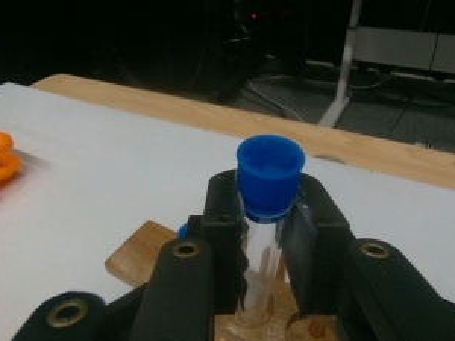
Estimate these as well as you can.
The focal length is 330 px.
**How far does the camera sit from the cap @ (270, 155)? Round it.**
7 cm.

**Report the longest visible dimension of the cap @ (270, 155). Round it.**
2 cm.

